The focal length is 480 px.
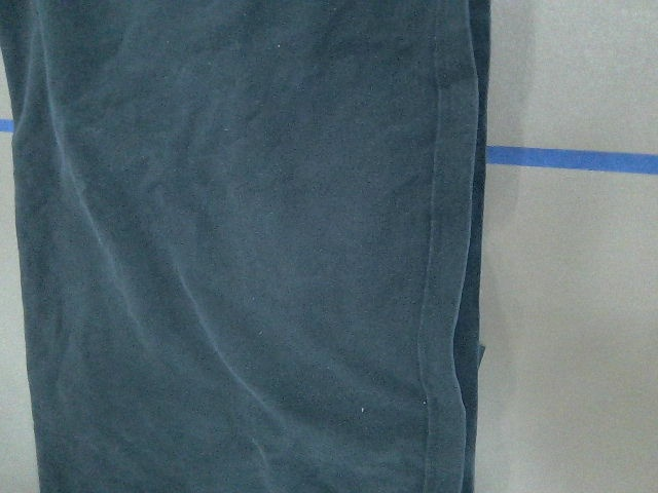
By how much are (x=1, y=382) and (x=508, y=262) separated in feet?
1.407

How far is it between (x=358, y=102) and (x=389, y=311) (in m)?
0.124

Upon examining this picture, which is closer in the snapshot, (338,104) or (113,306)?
(338,104)

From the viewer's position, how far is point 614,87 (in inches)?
9.41

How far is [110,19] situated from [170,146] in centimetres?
9.5

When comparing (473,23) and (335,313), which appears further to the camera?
(335,313)

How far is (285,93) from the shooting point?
0.952 ft

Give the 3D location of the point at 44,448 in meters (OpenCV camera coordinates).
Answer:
(-0.242, 0.172, 0.400)

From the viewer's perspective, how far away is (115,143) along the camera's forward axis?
0.323 m

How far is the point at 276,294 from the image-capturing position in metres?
0.309

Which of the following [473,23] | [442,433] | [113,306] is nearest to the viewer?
[473,23]

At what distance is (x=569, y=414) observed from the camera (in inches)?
10.46

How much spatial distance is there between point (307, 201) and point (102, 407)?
0.240 meters

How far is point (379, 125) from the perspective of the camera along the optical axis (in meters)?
0.271

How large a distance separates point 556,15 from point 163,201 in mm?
260

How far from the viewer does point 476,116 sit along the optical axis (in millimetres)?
250

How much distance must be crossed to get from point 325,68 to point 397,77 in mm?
44

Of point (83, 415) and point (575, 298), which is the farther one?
point (83, 415)

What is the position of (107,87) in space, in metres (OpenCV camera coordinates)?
(-0.152, -0.107, 0.324)

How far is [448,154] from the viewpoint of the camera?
0.257 m

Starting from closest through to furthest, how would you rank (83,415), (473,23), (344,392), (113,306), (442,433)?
(473,23), (442,433), (344,392), (113,306), (83,415)

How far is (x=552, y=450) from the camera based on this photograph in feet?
0.890

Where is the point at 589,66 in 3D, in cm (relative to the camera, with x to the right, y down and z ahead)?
(13.2, -9.1, 24.1)
